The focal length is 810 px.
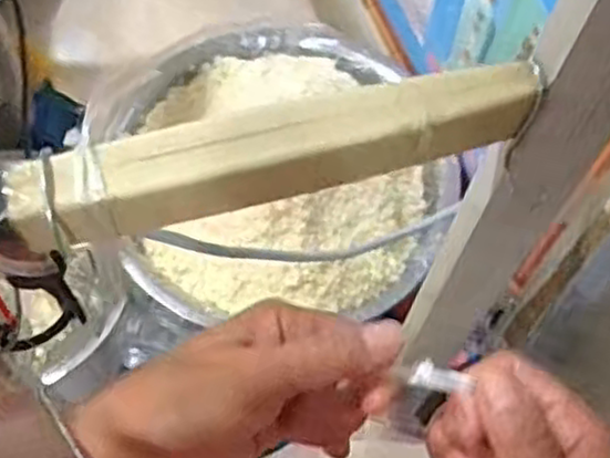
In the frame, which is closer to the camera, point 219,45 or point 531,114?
point 531,114

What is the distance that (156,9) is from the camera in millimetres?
1210

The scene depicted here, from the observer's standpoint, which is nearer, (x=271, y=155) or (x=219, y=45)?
(x=271, y=155)

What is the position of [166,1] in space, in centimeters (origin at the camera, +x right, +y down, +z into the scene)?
(-21.1, -34.1, 122.0)

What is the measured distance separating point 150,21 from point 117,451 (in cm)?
100.2

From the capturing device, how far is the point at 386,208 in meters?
0.887

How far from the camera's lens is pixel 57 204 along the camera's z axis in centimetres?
30.3

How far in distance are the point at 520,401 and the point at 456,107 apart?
0.118 meters

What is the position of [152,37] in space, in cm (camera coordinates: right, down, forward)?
(-22.8, -28.3, 119.1)

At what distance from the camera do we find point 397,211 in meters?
0.887

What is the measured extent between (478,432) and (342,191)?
0.588 m

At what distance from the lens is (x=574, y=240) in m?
0.701

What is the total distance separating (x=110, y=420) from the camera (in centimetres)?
29.4

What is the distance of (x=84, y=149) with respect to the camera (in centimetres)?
31.2

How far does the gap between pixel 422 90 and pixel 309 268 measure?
52.8cm

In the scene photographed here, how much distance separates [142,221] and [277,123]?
0.222 feet

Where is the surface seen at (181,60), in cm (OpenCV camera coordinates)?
(-15.6, -20.9, 100.6)

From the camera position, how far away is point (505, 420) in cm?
30.1

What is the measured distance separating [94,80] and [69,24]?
8.9 cm

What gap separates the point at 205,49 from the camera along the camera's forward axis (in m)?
1.011
